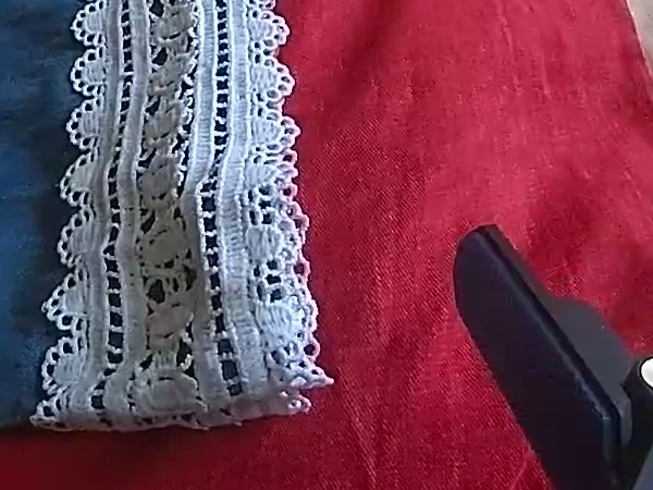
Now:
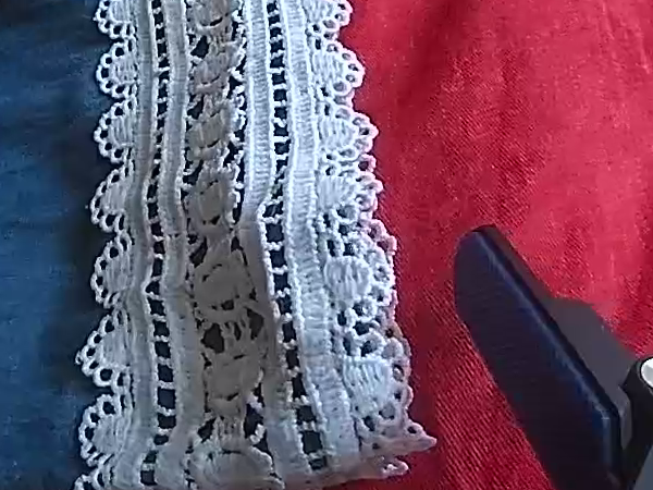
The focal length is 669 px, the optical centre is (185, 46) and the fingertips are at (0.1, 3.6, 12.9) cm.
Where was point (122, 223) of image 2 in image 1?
[86, 199]
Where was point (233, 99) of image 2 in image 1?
[183, 100]
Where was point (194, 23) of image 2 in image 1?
[156, 36]
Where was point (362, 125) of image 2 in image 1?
[288, 126]
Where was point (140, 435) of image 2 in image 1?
[93, 369]
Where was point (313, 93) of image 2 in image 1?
[250, 98]
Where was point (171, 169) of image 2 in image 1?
[129, 155]
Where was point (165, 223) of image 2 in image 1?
[121, 199]
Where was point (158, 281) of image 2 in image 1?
[113, 245]
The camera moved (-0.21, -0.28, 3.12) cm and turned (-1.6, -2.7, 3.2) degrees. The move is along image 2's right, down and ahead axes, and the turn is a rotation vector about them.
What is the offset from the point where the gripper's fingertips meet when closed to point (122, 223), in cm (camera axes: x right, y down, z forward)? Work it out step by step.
Same point in image 1: (86, 199)
Lens distortion: small
Without the rotation = (86, 199) rotated by (1.6, 2.7, -3.2) degrees = (127, 183)
Shift in y = 183 - 223 = -40 px
Pixels from centre = 183 - 46 = 137 px
Depth = (focal length * move down - pixels from centre * move ahead) / shift = (669 * (-0.28) - 137 * 3.12) / (-40) = (-187.32 - 427.44) / (-40) = -614.76 / (-40) = 15.4 cm
Right of the camera ~ -1.5 cm
Down from the camera ~ 4.2 cm
Offset = (right, down, depth) - fingertips = (-1.5, 4.2, 15.4) - (0.1, 3.6, 12.9) = (-1.6, 0.6, 2.5) cm
Between the fingers? no
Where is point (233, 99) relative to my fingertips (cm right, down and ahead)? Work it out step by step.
Same point in image 1: (183, 100)
Lens distortion: small
Without the rotation = (183, 100) rotated by (1.6, 2.7, -3.2) degrees = (217, 80)
Shift in y = 80 - 99 = -19 px
Pixels from centre = 80 - 46 = 34 px
Depth = (focal length * move down - pixels from centre * move ahead) / shift = (669 * (-0.28) - 34 * 3.12) / (-19) = (-187.32 - 106.08) / (-19) = -293.4 / (-19) = 15.4 cm
Right of the camera = (x - centre x) * depth / focal length = (233 - 185) * 15.4 / 669 = 1.1 cm
Down from the camera = (y - centre y) * depth / focal length = (99 - 46) * 15.4 / 669 = 1.2 cm
Offset = (right, down, depth) - fingertips = (1.1, 1.2, 15.4) - (0.1, 3.6, 12.9) = (1.0, -2.4, 2.5) cm
Between the fingers? no
